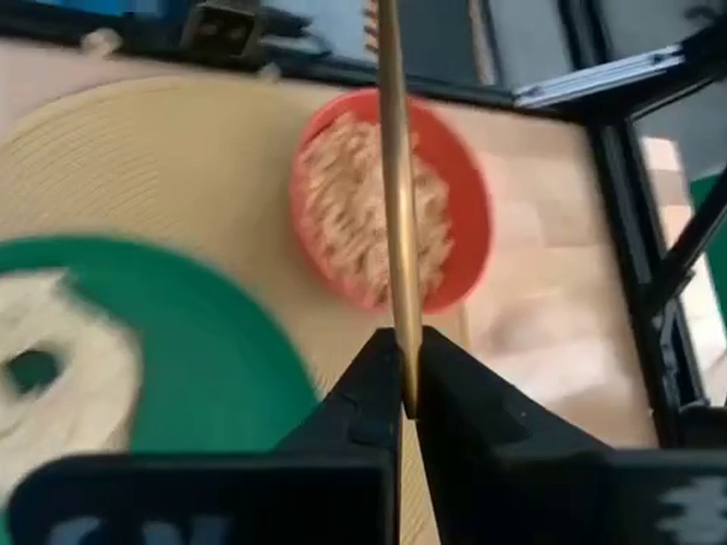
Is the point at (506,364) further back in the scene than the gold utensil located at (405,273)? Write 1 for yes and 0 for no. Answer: 1
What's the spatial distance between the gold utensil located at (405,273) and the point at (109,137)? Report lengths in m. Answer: about 0.275 meters
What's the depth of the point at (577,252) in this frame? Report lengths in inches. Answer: about 20.7 inches
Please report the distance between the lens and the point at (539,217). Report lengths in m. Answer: about 0.502 meters
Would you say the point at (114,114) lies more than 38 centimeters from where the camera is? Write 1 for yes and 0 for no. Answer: 0
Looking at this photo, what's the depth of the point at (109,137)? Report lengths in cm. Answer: about 30.1 centimeters
